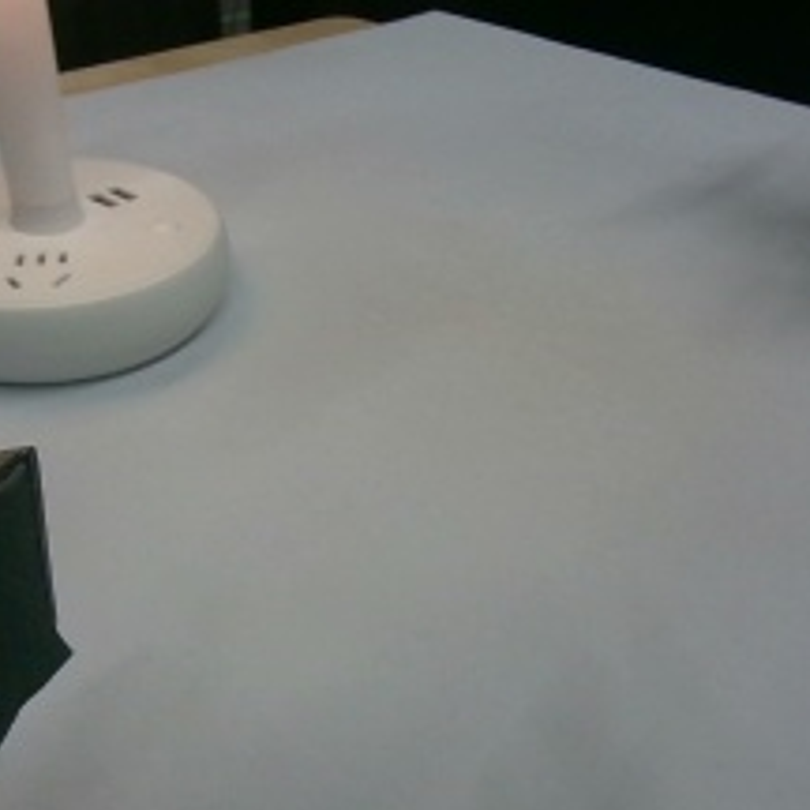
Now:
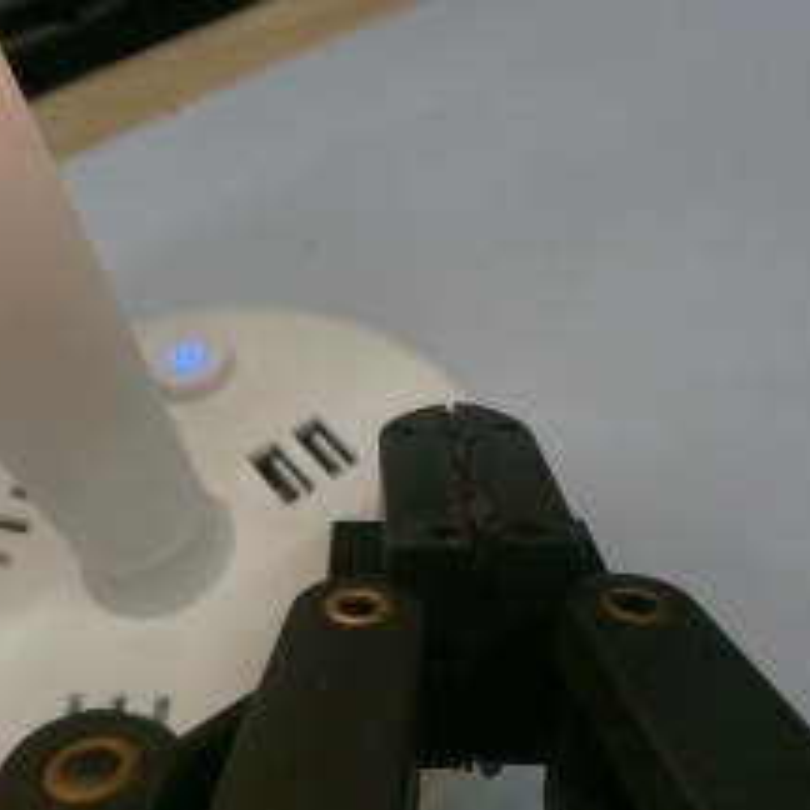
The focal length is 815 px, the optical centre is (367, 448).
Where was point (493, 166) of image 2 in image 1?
[205, 145]
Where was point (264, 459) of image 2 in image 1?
[95, 196]
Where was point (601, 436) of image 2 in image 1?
[260, 235]
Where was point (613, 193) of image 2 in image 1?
[271, 157]
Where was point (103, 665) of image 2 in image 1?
[27, 247]
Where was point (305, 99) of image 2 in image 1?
[87, 112]
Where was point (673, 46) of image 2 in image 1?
[309, 104]
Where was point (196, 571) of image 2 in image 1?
[69, 217]
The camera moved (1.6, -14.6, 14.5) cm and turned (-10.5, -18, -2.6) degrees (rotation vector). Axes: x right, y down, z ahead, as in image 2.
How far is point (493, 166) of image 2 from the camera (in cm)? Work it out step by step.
Same point in image 1: (205, 145)
Lens distortion: small
Corrected for the turn = (205, 145) rotated by (10.5, 18, 2.6) degrees = (480, -38)
Shift in y = -38 − 166 = -204 px
Pixels from centre = -38 − 448 = -486 px
Depth = (focal length × move down − pixels from centre × move ahead) ÷ shift = (815 × (-14.6) − (-486) × 14.5) ÷ (-204) = (-11899 − (-7047)) ÷ (-204) = -4852 ÷ (-204) = 23.8 cm
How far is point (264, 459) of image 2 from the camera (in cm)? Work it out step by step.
Same point in image 1: (95, 196)
Lens distortion: small
Corrected for the turn = (95, 196) rotated by (10.5, 18, 2.6) degrees = (366, 31)
Shift in y = 31 − 459 = -428 px
Pixels from centre = 31 − 448 = -417 px
Depth = (focal length × move down − pixels from centre × move ahead) ÷ shift = (815 × (-14.6) − (-417) × 14.5) ÷ (-428) = (-11899 − (-6046.5)) ÷ (-428) = -5852.5 ÷ (-428) = 13.7 cm
